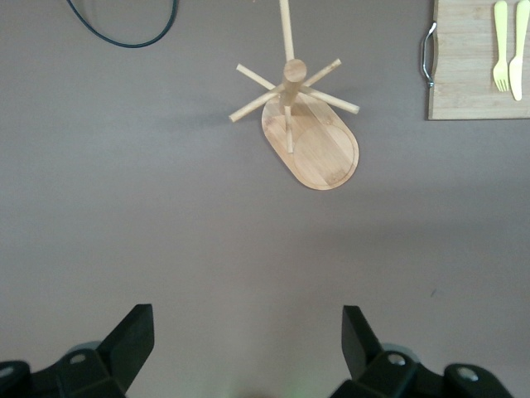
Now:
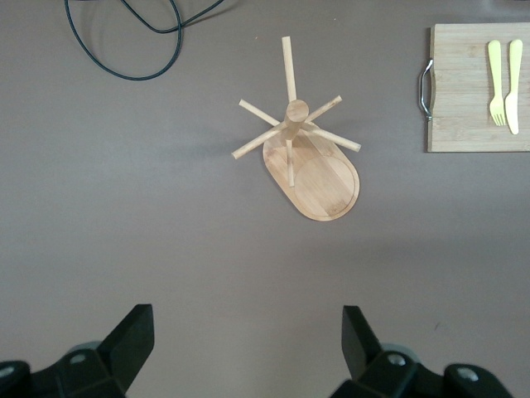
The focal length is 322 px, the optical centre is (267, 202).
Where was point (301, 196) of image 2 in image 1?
[300, 165]
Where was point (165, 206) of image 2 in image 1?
[164, 176]
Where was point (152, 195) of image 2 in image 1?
[152, 165]
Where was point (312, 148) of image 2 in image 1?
[311, 116]
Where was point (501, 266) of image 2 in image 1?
[498, 234]
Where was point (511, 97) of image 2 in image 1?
[515, 61]
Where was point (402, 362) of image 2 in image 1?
on the gripper
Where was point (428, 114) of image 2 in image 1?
[430, 80]
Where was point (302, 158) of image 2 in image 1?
[301, 127]
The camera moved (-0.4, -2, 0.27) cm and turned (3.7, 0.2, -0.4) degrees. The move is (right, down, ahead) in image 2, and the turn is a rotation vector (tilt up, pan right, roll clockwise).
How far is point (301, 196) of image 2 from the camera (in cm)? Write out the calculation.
Same point in image 1: (300, 165)
Lens distortion: small
Corrected for the turn = (300, 165) rotated by (-3.7, -0.2, 0.4) degrees = (299, 186)
Shift in y = 186 - 196 = -10 px
Pixels from centre = 186 - 202 = -16 px
Depth = (focal length * move down - pixels from centre * move ahead) / shift = (322 * (-2) - (-16) * 0.27) / (-10) = (-644 - (-4.32)) / (-10) = -639.68 / (-10) = 64.0 cm
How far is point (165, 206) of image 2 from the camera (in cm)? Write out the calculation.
Same point in image 1: (164, 176)
Lens distortion: small
Corrected for the turn = (164, 176) rotated by (-3.7, -0.2, 0.4) degrees = (163, 196)
Shift in y = 196 - 206 = -10 px
Pixels from centre = 196 - 202 = -6 px
Depth = (focal length * move down - pixels from centre * move ahead) / shift = (322 * (-2) - (-6) * 0.27) / (-10) = (-644 - (-1.62)) / (-10) = -642.38 / (-10) = 64.2 cm
